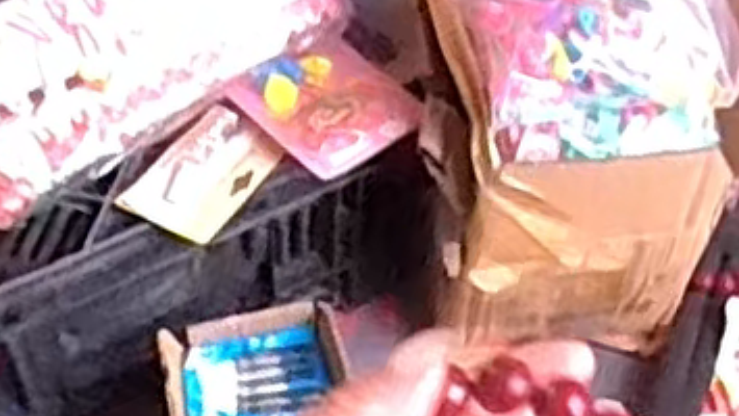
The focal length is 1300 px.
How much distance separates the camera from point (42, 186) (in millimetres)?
693

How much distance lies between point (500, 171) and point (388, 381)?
0.374 meters

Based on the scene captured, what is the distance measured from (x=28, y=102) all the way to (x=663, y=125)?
0.334 meters

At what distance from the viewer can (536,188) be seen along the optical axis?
2.230 ft

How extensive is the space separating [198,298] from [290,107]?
0.136 m

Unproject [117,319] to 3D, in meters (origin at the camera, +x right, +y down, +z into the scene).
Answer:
(-0.149, 0.066, 0.800)

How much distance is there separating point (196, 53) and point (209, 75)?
15mm

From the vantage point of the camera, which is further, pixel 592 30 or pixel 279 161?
pixel 279 161

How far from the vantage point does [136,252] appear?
2.404ft

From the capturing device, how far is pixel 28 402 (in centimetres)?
78.6

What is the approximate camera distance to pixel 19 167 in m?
0.682

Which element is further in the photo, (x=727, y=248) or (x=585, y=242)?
(x=727, y=248)

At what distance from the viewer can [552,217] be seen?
2.285ft

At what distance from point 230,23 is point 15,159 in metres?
0.132

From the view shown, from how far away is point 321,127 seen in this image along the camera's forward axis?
0.737 meters

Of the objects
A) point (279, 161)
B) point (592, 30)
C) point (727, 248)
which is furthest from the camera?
point (727, 248)

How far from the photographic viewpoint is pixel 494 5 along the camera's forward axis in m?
0.675

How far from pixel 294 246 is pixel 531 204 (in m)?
0.191

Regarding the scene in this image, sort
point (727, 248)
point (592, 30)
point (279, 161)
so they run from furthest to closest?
point (727, 248)
point (279, 161)
point (592, 30)

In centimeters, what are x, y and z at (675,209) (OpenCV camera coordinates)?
(17.0, 0.1, 71.3)

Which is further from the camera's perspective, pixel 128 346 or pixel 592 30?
pixel 128 346

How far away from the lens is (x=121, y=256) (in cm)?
73.1

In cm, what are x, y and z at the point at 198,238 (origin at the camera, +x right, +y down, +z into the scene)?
(-9.2, 1.6, 72.6)
